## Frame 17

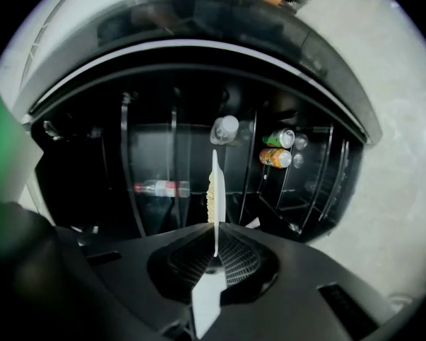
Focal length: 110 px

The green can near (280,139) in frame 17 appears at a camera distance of 28.3 cm.
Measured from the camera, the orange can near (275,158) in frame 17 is 30.8 cm away.
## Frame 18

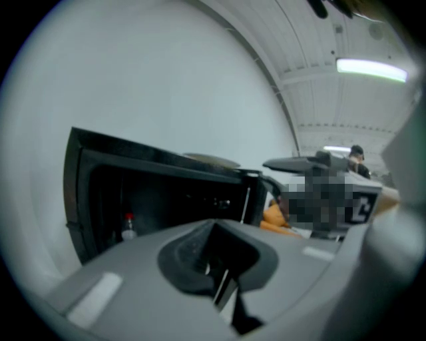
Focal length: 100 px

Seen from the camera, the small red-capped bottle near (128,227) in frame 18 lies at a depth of 28.5 cm.
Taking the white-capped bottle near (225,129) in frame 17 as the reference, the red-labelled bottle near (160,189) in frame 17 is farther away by 14.5 cm.
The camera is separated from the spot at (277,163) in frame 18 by 14.6 cm.
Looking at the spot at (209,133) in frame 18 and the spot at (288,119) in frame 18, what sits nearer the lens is the spot at (209,133) in frame 18.
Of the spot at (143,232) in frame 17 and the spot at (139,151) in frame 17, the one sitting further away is the spot at (139,151) in frame 17.
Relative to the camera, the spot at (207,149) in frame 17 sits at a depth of 40.4 cm.
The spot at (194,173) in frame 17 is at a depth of 42.4 cm.
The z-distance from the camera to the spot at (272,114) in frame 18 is 131.4 cm.
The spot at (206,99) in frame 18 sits 56.5 cm from the camera.
